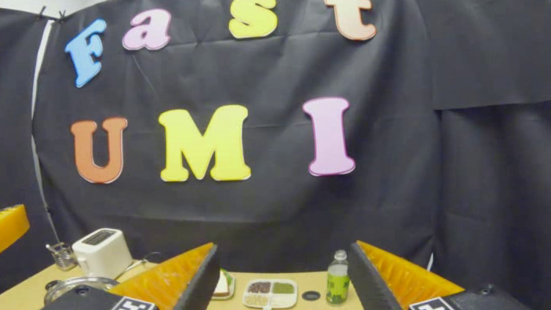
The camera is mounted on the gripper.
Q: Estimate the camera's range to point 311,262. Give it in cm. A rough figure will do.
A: 93 centimeters
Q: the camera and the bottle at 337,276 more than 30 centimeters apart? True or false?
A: true
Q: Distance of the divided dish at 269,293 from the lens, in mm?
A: 660 millimeters
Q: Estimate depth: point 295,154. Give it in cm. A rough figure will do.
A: 91 centimeters
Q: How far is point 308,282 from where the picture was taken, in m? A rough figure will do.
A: 0.73 meters
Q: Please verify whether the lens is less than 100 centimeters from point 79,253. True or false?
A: true
